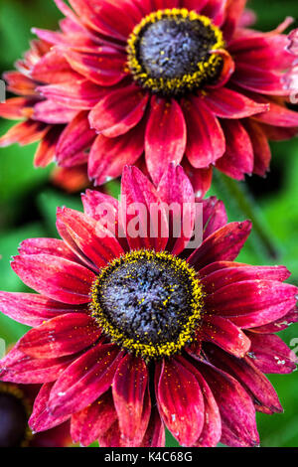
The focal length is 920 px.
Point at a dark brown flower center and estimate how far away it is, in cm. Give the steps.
Location: (148, 302)
Edge pixels: (95, 281), (197, 322)
Span in the image = √((197 − 95)² + (322 − 281)²) = 110 px
Physical span ≈ 2.0 cm
Depth = focal length × physical span / span in the image = 920 × 2.0 / 110 = 16.7 cm
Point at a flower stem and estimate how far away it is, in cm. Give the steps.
Location: (246, 211)
Edge pixels: (218, 171), (277, 257)
Span in the image = √((277 − 218)² + (257 − 171)²) = 104 px
Physical span ≈ 2.7 cm
Depth = focal length × physical span / span in the image = 920 × 2.7 / 104 = 23.9 cm
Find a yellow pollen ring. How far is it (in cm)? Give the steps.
Location: (137, 344)
Edge pixels: (94, 281), (197, 328)
Span in the image = √((197 − 94)² + (328 − 281)²) = 113 px
Physical span ≈ 2.1 cm
Depth = focal length × physical span / span in the image = 920 × 2.1 / 113 = 17.1 cm
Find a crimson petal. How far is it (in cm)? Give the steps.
Location: (131, 398)
Edge pixels: (128, 354), (132, 445)
Span in the image = √((132 − 128)² + (445 − 354)²) = 91 px
Physical span ≈ 1.6 cm
Depth = focal length × physical span / span in the image = 920 × 1.6 / 91 = 16.2 cm
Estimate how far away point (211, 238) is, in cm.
18.2
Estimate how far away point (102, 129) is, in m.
0.192
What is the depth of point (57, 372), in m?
0.171
